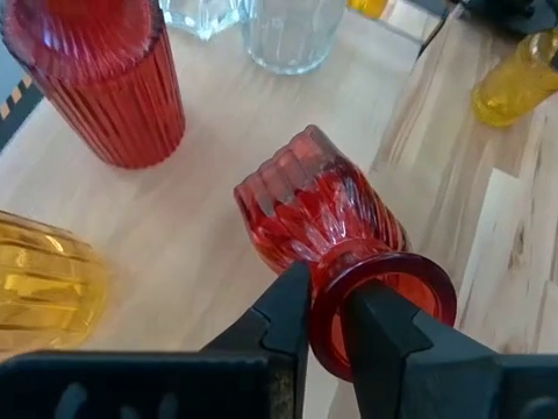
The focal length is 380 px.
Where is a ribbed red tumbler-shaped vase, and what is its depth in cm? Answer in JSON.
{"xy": [321, 221], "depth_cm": 11.8}
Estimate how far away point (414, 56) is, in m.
0.273
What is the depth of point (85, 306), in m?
0.177
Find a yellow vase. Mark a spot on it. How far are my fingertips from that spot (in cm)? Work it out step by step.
Where the fingertips would meet: pixel (329, 279), depth: about 11.0 cm
Yellow vase: pixel (522, 80), depth: about 38.7 cm
Forward = object depth - fingertip depth = 38.7 - 11.0 = 27.7 cm
Right of the fingertips: about 22.7 cm
Down from the fingertips: about -15.6 cm
Straight-line distance = sqrt(forward^2 + right^2 + down^2) = sqrt(27.7^2 + 22.7^2 + (-15.6)^2) = 39.1 cm
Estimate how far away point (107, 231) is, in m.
0.208
